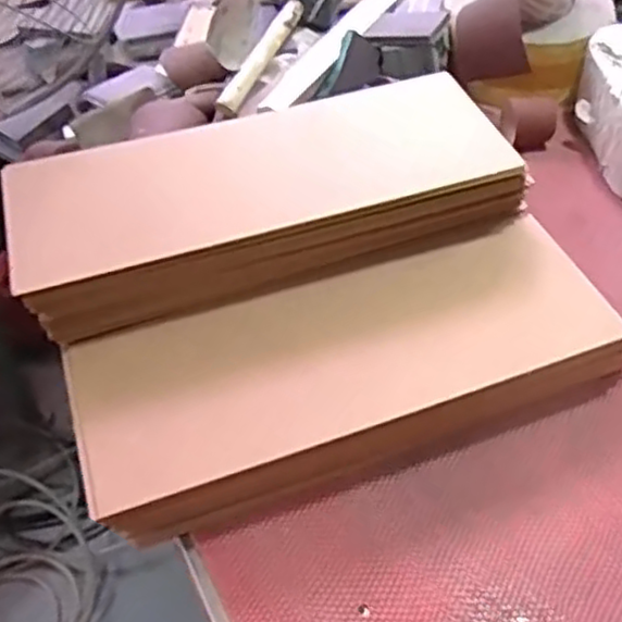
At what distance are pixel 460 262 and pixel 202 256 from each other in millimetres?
284

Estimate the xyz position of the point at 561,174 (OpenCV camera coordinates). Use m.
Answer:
(0.350, -0.190, 1.027)

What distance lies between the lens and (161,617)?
1381 mm

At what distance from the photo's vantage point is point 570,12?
110.9 cm

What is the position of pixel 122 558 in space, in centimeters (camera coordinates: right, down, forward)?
(-36.2, 47.9, 149.3)

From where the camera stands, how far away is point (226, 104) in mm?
1020

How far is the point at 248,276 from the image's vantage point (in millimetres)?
778

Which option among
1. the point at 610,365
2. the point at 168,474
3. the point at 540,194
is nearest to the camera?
the point at 168,474

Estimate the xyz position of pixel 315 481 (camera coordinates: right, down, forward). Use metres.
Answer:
(0.006, 0.161, 0.719)

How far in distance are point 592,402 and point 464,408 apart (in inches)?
6.37

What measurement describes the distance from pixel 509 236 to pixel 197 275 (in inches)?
13.71

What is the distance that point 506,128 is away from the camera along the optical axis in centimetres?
106.2

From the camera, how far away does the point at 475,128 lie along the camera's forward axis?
2.799 ft

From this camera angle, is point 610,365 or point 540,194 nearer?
point 610,365

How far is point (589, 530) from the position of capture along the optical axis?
27.27 inches

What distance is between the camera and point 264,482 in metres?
0.70

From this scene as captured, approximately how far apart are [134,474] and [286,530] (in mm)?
150

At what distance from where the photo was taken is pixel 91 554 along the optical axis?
149.0 cm

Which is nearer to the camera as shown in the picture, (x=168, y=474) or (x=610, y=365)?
(x=168, y=474)

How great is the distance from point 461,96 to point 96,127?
49.8 cm

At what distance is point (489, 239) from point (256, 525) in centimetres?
39.9

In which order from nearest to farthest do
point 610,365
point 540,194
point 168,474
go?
1. point 168,474
2. point 610,365
3. point 540,194
